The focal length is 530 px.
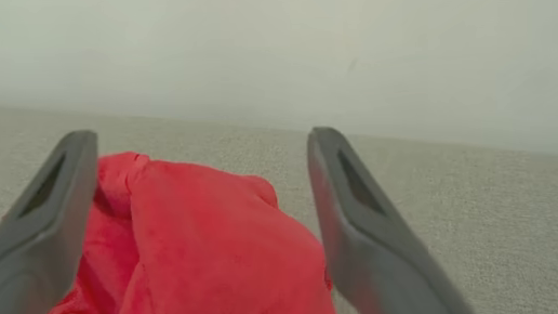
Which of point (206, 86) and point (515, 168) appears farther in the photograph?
point (206, 86)

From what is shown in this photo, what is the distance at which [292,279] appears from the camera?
23.7 cm

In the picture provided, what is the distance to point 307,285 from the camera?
241 mm

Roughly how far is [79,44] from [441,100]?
42.6cm

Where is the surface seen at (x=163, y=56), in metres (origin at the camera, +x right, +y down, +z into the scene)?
(-0.136, -0.118, 0.612)

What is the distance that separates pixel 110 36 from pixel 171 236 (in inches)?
18.05

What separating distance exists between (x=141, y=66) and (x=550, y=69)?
1.431 feet

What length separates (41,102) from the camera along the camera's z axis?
69.7 cm

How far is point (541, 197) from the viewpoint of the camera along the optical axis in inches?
15.22

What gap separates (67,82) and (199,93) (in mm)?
186

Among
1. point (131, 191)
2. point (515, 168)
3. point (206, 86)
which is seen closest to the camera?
point (131, 191)

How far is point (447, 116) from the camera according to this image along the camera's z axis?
576 mm

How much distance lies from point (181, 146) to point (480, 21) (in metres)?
0.305

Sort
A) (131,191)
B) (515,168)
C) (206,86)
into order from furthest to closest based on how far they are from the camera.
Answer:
(206,86), (515,168), (131,191)

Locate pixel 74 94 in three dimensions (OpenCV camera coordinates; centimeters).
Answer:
(-27.0, -8.1, 67.4)

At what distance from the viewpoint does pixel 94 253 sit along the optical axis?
22.5 cm

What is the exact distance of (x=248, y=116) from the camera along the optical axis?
63.3 centimetres

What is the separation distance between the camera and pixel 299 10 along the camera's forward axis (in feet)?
1.780

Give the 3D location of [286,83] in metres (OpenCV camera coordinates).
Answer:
(0.007, -0.082, 0.597)

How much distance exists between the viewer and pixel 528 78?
0.534 m
